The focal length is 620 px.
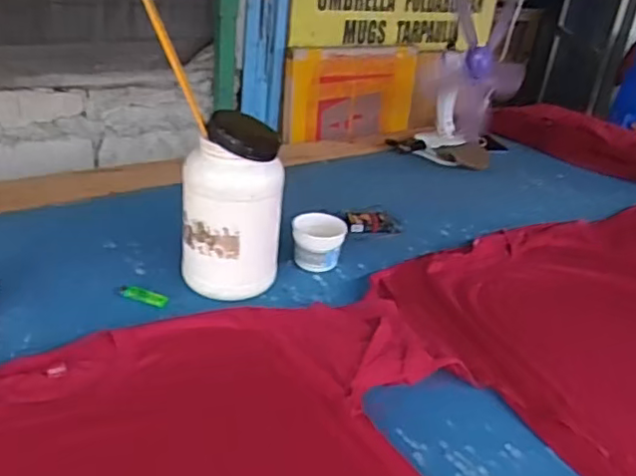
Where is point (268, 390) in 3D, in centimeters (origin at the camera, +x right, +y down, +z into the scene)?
(-6.4, 19.7, 79.6)

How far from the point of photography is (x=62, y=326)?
89.0cm

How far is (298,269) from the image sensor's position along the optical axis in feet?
3.58

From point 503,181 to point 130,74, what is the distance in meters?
0.96

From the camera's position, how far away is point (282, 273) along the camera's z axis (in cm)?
107.3

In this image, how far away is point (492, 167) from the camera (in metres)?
1.67

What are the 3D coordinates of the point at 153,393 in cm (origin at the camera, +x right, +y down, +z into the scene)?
(-20.8, 19.7, 78.0)

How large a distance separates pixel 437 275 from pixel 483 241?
16.5 cm

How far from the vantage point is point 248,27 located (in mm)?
1594

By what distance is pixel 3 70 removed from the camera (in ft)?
4.33

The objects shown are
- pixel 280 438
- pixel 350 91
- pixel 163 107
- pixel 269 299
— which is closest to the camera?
pixel 280 438

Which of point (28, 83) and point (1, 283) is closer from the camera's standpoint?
point (1, 283)

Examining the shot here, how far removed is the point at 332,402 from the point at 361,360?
0.259ft

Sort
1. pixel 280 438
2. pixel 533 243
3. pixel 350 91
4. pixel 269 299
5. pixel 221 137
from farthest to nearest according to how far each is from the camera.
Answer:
pixel 350 91 → pixel 533 243 → pixel 269 299 → pixel 221 137 → pixel 280 438

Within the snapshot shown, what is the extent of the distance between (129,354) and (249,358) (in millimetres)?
162

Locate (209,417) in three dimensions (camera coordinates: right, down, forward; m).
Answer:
(-0.133, 0.222, 0.762)

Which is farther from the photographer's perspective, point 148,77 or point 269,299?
point 148,77

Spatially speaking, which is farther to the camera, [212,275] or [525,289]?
[525,289]

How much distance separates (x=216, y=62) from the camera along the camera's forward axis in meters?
1.52

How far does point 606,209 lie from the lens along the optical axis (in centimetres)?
141.9

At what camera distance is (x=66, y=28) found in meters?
1.40

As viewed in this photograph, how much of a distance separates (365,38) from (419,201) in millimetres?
609

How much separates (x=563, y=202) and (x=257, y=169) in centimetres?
87.9
